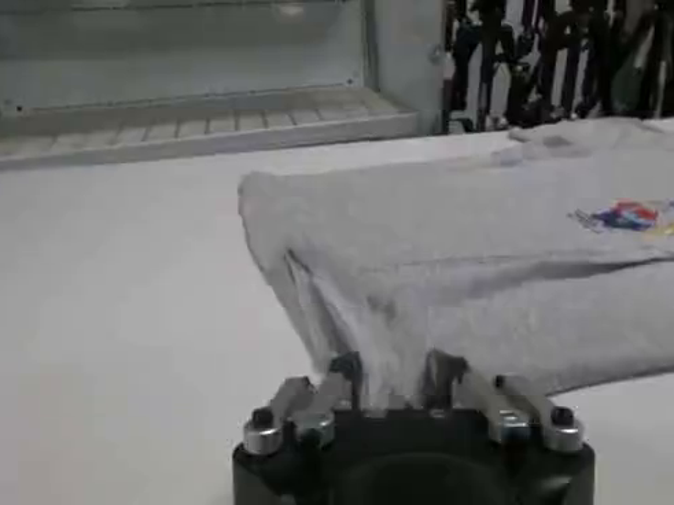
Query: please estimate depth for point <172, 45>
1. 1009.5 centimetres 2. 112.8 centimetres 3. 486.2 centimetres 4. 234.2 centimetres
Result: 2
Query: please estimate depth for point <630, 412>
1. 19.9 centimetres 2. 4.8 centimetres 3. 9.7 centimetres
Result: 1
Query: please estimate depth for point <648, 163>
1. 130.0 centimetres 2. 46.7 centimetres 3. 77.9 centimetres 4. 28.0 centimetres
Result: 2
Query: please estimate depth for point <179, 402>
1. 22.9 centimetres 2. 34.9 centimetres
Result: 1
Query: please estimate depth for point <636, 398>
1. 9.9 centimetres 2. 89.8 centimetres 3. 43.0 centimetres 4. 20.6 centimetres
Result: 4
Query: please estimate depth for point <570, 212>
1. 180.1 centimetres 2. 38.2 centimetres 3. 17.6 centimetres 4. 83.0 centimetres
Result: 2
